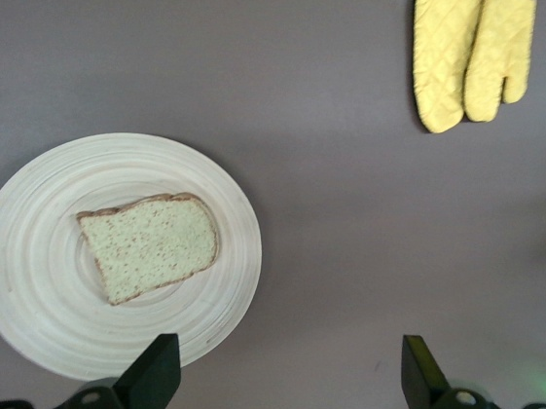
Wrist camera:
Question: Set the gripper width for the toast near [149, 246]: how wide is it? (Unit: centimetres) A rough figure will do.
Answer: 14 centimetres.

